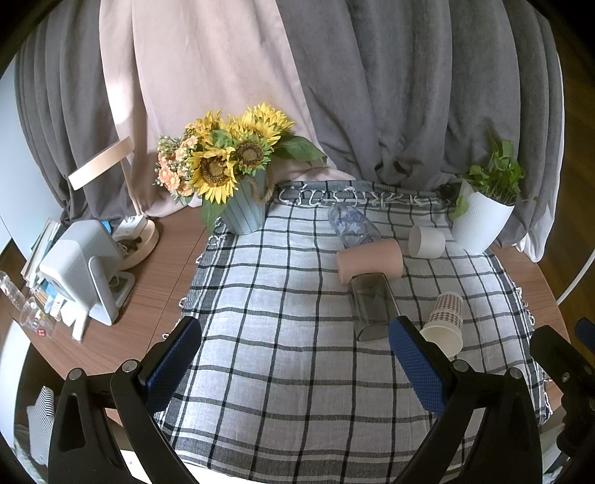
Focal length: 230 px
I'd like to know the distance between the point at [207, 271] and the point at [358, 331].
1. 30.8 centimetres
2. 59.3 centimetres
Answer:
1. 30.8 centimetres
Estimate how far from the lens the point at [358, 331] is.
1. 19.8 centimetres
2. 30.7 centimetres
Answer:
2. 30.7 centimetres
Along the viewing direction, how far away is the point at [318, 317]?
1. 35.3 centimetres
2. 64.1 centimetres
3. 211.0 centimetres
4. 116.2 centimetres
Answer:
1. 35.3 centimetres
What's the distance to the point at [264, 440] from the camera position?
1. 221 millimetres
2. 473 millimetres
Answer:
1. 221 millimetres
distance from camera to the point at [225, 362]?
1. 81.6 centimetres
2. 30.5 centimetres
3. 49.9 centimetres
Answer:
2. 30.5 centimetres
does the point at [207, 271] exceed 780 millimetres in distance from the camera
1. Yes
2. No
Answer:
2. No
